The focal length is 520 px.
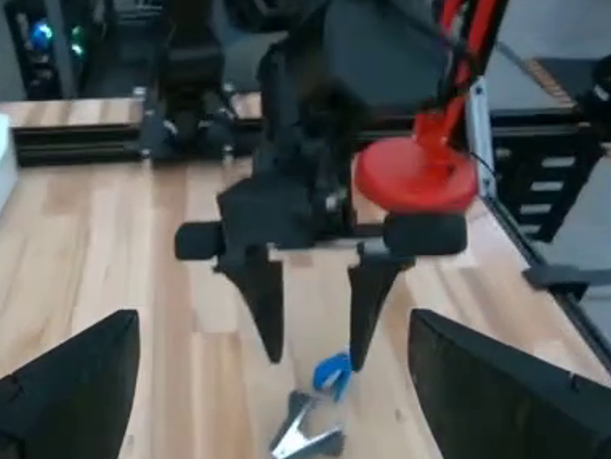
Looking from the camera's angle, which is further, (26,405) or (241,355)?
(241,355)

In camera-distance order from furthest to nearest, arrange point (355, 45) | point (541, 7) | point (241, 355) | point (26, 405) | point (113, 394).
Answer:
point (541, 7)
point (241, 355)
point (355, 45)
point (113, 394)
point (26, 405)

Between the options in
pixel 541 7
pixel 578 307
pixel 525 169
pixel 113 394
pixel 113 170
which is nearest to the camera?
pixel 113 394

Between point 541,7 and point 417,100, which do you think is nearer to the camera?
point 417,100

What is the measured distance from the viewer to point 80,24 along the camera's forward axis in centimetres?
205.0

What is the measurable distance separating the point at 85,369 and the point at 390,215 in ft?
0.82

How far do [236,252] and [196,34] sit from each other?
343mm

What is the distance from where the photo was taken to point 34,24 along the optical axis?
210.8 centimetres

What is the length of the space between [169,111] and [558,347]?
50.7 centimetres

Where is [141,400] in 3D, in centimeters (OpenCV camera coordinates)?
(-13.6, 14.2, 41.3)

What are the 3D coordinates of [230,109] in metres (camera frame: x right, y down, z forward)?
(-0.112, -0.174, 0.753)

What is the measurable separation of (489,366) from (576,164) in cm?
82.8

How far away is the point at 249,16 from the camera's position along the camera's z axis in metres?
0.31

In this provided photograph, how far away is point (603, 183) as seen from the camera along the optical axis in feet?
7.57

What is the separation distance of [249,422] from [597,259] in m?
1.84

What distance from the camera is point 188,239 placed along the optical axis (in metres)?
0.35

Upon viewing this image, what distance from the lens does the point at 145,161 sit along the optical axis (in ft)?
2.22

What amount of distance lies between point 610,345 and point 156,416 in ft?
1.36

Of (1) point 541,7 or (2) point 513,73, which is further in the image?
(1) point 541,7

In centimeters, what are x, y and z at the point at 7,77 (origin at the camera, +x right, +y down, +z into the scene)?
(-159.2, -81.5, 258.5)

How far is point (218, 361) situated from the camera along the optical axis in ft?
1.48

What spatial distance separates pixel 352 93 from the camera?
0.26 meters

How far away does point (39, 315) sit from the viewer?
1.529 feet
